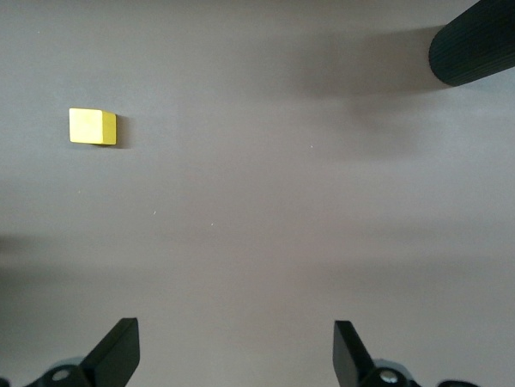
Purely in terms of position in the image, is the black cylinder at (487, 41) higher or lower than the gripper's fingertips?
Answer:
The black cylinder at (487, 41) is higher in the image.
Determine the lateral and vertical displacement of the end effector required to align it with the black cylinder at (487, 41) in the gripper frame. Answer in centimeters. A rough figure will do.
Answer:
You'd move 27 cm right and 22 cm up.
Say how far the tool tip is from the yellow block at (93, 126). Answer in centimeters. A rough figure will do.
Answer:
44 cm from the fingertips.
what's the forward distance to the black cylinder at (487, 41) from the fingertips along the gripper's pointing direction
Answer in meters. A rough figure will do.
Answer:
That'd be 0.23 m.
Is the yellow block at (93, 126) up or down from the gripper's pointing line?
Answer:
The gripper should go up.
